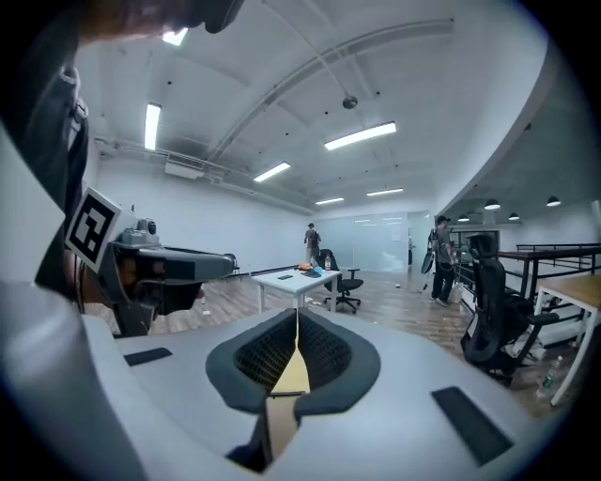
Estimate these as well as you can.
- Need depth of point (388,183) from the camera. [m] Answer in a sentence.
- It's about 5.13 meters away.
- What is the distance between the camera and point (380,216), in m? Answer in a sentence.
- The camera is 5.37 meters from point (380,216).
- how far away is point (271,249) from the camera in this shot
[m] Tell me briefly.
- 5.59 meters, roughly.
- Depth to point (378,204), please. [m] Tell me briefly.
- Close to 5.44 meters.
- How far is point (378,204) located from point (204,145), in m? Tell me briefly.
- About 6.38 meters, straight-line.
- what is distance of point (204,145) to the camera
[m] Answer in a sentence.
- The depth is 2.77 meters.
- Can you see whether point (242,111) or point (360,214) is farther from the camera? Tell me briefly.
- point (360,214)
